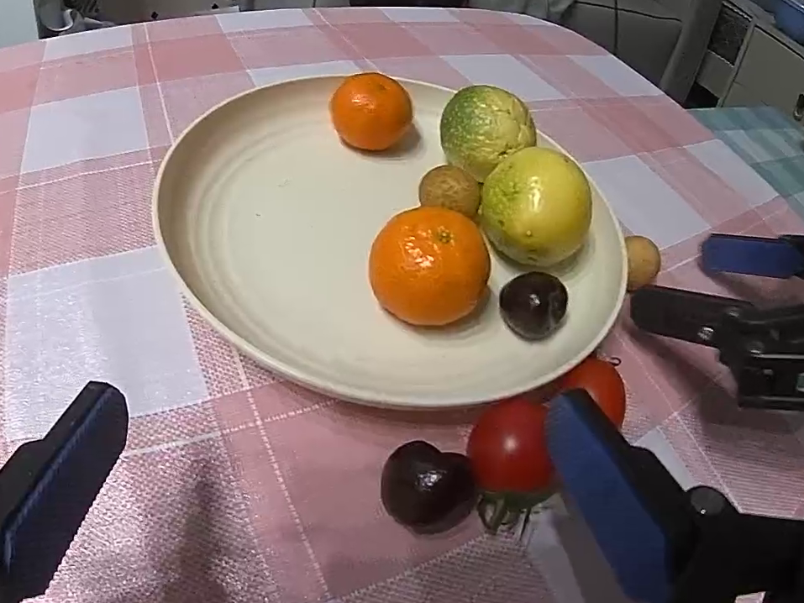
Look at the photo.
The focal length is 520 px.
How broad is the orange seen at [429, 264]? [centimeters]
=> ~4.2 cm
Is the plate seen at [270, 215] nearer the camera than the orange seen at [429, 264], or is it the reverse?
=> The orange
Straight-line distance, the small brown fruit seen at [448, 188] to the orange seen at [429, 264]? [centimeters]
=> ~5.5 cm
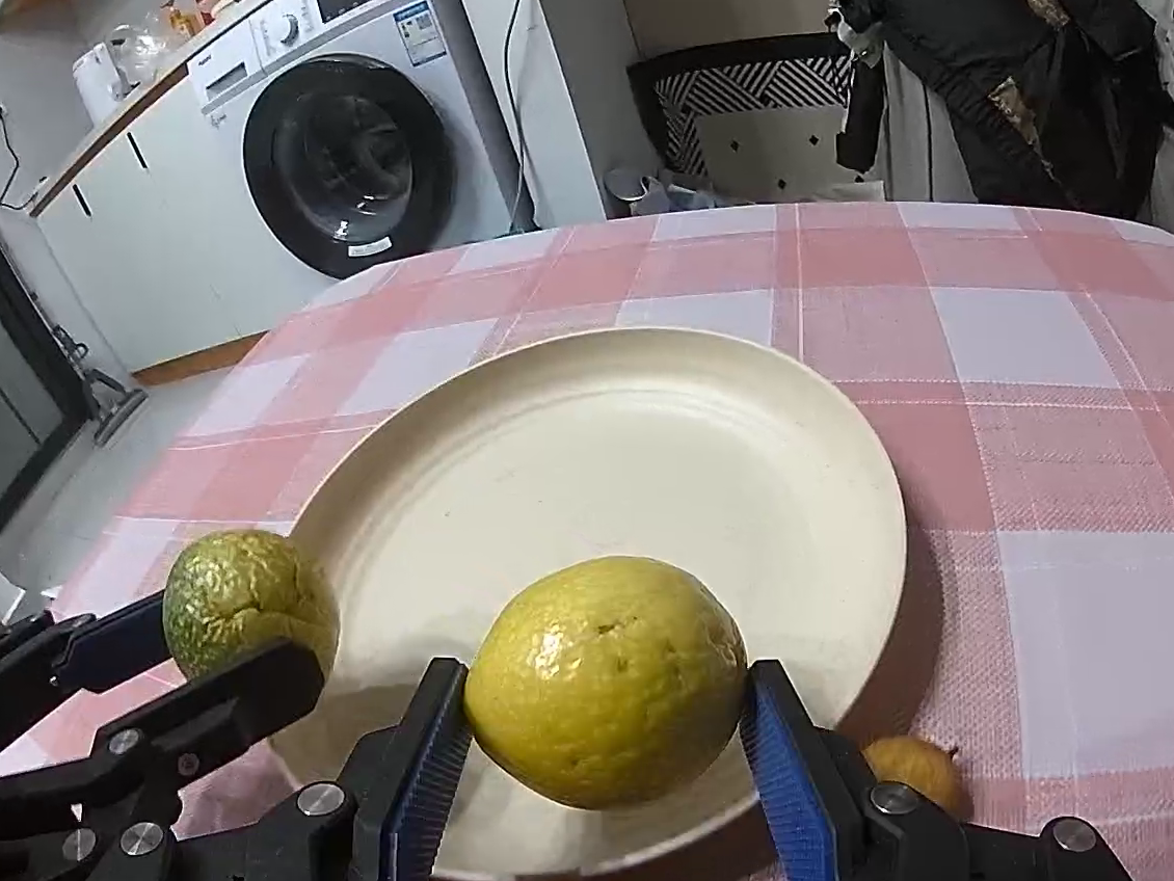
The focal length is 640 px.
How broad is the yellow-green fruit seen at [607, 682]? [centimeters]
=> ~4.5 cm
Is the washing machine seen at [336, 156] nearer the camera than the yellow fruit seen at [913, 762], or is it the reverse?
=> The yellow fruit
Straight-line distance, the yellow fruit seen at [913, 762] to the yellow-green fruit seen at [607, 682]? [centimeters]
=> ~6.8 cm
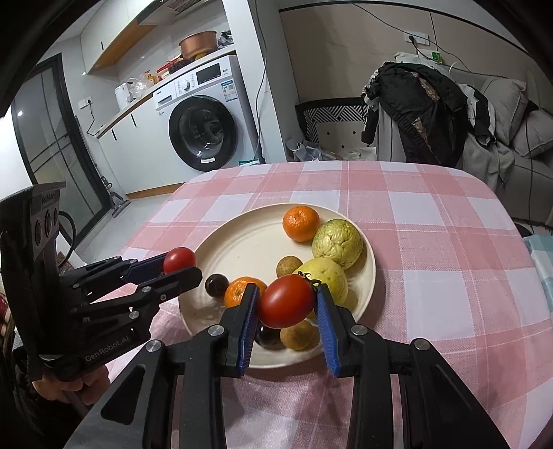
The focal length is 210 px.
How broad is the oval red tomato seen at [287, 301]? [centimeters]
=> ~3.3 cm
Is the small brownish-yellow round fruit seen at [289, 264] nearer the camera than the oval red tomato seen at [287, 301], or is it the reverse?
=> The oval red tomato
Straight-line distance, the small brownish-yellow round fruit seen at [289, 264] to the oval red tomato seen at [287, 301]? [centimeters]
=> ~8.8 cm
